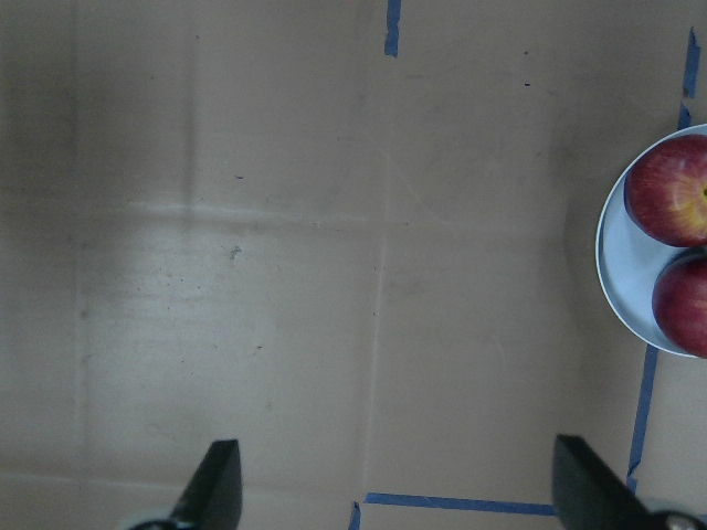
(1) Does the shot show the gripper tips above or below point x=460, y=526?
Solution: In the shot, the gripper tips are above point x=460, y=526.
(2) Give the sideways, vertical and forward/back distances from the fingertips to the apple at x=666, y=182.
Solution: The fingertips need to go 196 mm right, 95 mm up and 198 mm forward.
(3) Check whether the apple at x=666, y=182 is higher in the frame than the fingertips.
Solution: Yes.
